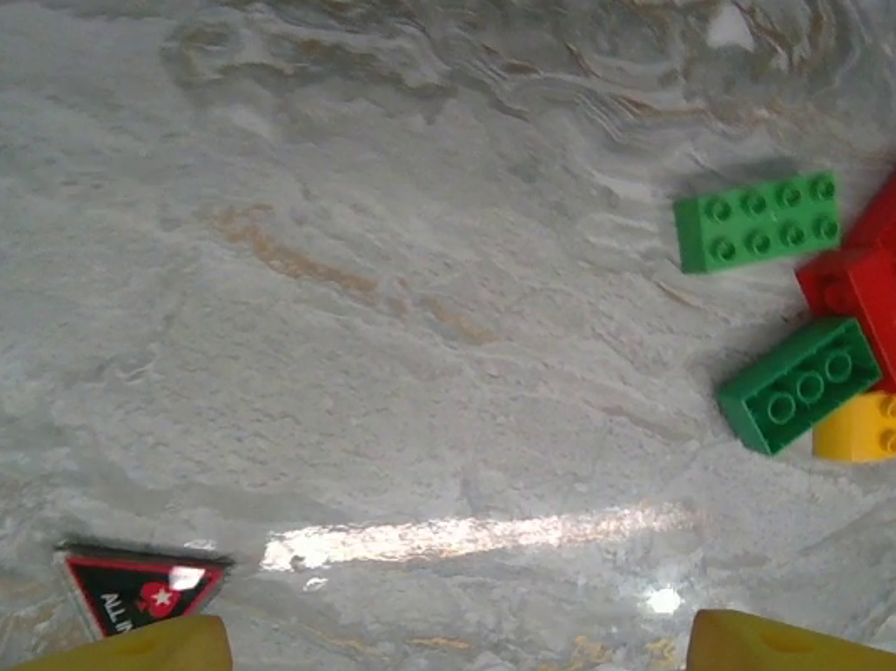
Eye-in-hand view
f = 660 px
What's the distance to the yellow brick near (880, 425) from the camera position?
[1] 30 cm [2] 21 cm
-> 1
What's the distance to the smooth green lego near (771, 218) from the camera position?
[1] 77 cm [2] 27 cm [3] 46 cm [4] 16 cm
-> 2
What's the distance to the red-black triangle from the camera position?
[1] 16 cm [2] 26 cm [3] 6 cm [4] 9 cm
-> 2
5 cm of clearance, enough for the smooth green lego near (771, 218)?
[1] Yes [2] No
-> 1
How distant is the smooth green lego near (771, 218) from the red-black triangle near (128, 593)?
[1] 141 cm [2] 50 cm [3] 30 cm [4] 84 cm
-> 3
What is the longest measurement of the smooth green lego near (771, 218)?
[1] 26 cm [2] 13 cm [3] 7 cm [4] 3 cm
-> 3
